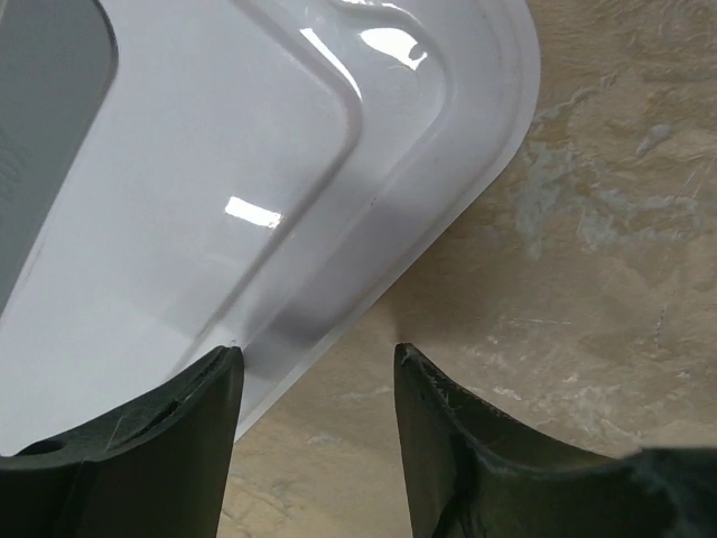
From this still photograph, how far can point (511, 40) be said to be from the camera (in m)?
0.117

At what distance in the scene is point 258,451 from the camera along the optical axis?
18.9cm

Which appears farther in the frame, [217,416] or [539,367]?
[539,367]

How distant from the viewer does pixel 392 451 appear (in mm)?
176

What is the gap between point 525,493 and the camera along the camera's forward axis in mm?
47

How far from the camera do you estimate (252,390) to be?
0.571 ft

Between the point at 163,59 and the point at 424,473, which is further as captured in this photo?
the point at 163,59

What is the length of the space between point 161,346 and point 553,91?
147 millimetres

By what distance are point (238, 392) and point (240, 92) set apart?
0.274 feet

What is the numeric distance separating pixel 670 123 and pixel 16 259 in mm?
203

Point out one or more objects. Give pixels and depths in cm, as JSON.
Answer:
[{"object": "flat white plastic lid", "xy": [140, 168], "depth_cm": 14.3}]

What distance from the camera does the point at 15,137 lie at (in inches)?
5.70

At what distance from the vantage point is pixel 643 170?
0.124m

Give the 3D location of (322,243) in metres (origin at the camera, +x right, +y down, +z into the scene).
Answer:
(-0.011, -0.008, 0.146)

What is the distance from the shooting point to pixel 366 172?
0.135 m

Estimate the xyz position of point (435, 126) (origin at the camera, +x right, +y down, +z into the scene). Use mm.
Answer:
(20, -37, 126)

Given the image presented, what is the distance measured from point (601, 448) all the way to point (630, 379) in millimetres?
28

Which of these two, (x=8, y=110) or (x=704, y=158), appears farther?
(x=8, y=110)
